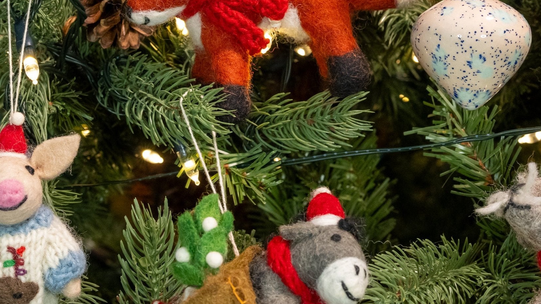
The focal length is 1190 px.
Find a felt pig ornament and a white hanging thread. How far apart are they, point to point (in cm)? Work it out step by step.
Felt pig ornament: at (7, 266), depth: about 49.6 cm
White hanging thread: at (207, 171), depth: about 51.3 cm
Difference across the image: about 9.1 cm
Depth difference = 51.3 - 49.6 = 1.7 cm
Distance = sqrt(difference across the image^2 + depth difference^2) = sqrt(9.1^2 + 1.7^2) = 9.3 cm
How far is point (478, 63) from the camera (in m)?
0.510
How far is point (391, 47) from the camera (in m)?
0.598
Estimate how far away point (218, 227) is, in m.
0.483
